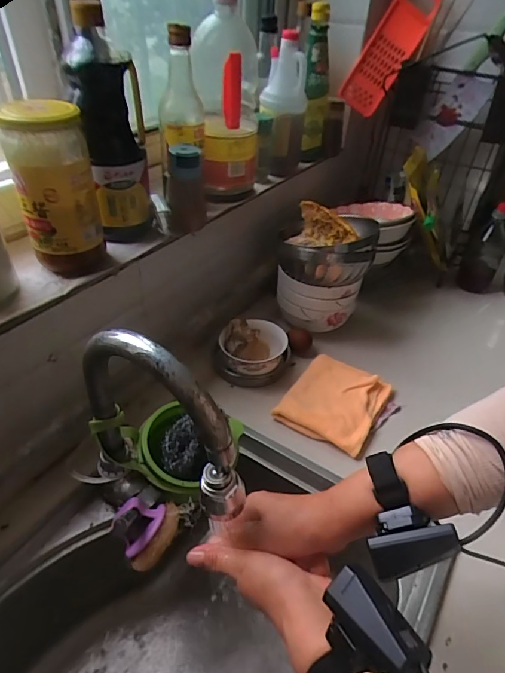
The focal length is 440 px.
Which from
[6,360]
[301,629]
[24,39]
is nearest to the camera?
[301,629]

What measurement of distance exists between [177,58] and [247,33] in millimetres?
120

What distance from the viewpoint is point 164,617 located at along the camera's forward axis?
610mm

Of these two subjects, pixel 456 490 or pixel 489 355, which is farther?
pixel 489 355

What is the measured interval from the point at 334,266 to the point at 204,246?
0.211 metres

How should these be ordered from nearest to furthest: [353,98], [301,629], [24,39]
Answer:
[301,629]
[24,39]
[353,98]

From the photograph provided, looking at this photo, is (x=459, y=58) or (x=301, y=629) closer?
(x=301, y=629)

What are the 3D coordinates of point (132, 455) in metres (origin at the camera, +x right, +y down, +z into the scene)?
(-0.144, 0.143, 0.522)

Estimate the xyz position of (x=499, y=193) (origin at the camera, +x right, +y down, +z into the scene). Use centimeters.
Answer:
(57.9, -33.3, 103.3)

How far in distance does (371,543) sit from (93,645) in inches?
17.90

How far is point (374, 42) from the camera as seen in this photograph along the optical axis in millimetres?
960

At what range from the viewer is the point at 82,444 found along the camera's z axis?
0.580 meters

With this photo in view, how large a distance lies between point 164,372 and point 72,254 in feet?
0.914

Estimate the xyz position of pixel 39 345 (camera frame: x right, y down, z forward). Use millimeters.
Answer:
(-247, 12, 513)

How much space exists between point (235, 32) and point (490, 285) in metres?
0.725

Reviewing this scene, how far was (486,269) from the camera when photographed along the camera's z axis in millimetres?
965

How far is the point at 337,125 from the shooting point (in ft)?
3.248

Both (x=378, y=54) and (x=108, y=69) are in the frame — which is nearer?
(x=108, y=69)

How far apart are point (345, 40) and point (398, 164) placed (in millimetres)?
283

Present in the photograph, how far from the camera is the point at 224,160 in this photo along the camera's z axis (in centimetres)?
71.3

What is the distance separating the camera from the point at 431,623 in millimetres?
444

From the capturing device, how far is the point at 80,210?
1.646 feet

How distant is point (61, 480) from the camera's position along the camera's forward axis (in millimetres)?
556
